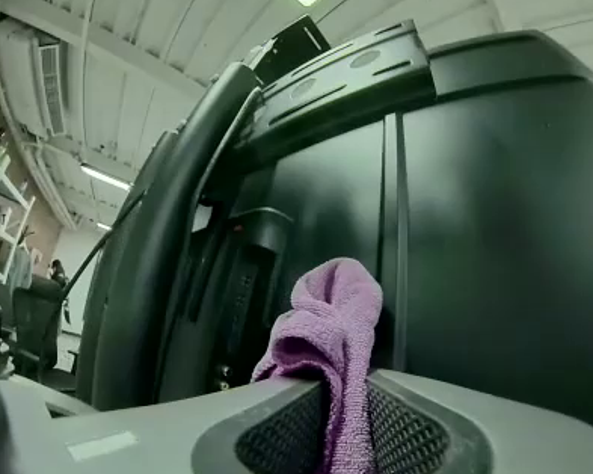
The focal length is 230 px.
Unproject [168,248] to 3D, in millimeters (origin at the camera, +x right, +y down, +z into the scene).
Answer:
(-109, 8, 189)

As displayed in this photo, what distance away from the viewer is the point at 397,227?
0.17 meters

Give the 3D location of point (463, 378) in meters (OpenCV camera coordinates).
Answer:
(0.093, 0.082, 0.094)

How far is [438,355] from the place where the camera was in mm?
110

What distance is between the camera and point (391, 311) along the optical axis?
14.2cm

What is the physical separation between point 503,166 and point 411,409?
186mm

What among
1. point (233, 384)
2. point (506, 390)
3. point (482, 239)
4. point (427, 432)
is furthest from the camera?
point (233, 384)

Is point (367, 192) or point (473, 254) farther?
point (367, 192)

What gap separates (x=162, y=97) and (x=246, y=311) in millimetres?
2435

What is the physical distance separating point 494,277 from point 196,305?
10.68 inches

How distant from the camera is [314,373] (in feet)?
0.29

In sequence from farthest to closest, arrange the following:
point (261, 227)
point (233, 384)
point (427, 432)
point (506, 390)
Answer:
point (261, 227), point (233, 384), point (506, 390), point (427, 432)

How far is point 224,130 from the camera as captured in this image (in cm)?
23.8

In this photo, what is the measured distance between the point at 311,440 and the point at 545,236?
7.14 inches

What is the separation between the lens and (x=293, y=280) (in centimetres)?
21.9

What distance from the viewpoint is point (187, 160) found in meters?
0.21

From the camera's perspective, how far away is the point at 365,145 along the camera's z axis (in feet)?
0.80

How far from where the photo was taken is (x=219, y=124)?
236 millimetres

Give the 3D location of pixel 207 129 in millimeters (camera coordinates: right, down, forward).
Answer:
(-94, -111, 228)

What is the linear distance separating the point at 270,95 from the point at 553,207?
29.4 centimetres

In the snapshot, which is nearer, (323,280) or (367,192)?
(323,280)

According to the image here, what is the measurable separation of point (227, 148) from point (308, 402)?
0.25 metres
